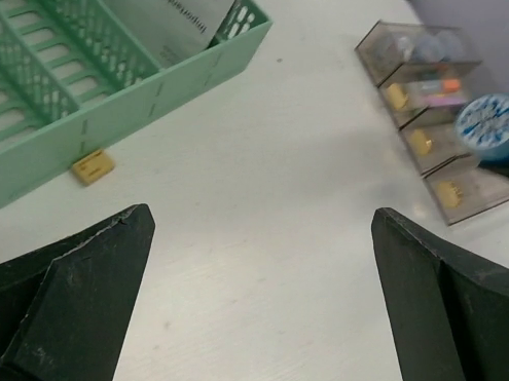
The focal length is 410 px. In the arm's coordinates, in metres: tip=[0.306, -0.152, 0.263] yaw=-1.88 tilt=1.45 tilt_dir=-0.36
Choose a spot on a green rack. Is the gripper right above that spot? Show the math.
Green rack: at (55, 81)
Going straight down, the gripper lands at: (147, 329)
Error right in the picture ~ -0.117 m
Error up in the picture ~ 0.168 m
Picture right, in the arm's axes = (cos(yaw), sin(yaw)) = (cos(-1.88), sin(-1.88)) = (-0.304, -0.953)
Picture up, in the arm's axes = (-sin(yaw), cos(yaw)) = (0.953, -0.304)
Move = error right * picture right + error up * picture up = -0.117 * (-0.304, -0.953) + 0.168 * (0.953, -0.304) = (0.196, 0.060) m
Target = tip + move = (0.306, -0.152) + (0.196, 0.060) = (0.502, -0.092) m
Length of the move = sqrt(0.196**2 + 0.060**2) = 0.205 m
Lined up (within 0.02 m)? 0.205 >= 0.02, so no
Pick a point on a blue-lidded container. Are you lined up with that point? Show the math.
Blue-lidded container: at (492, 125)
Going straight down, the gripper lands at: (147, 329)
Error right in the picture ~ 0.283 m
Error up in the picture ~ 0.191 m
Picture right, in the arm's axes = (cos(yaw), sin(yaw)) = (cos(-1.88), sin(-1.88)) = (-0.304, -0.953)
Picture up, in the arm's axes = (-sin(yaw), cos(yaw)) = (0.953, -0.304)
Move = error right * picture right + error up * picture up = 0.283 * (-0.304, -0.953) + 0.191 * (0.953, -0.304) = (0.096, -0.328) m
Target = tip + move = (0.306, -0.152) + (0.096, -0.328) = (0.402, -0.480) m
Length of the move = sqrt(0.096**2 + (-0.328)**2) = 0.342 m
Lined up (within 0.02 m)? 0.342 >= 0.02, so no
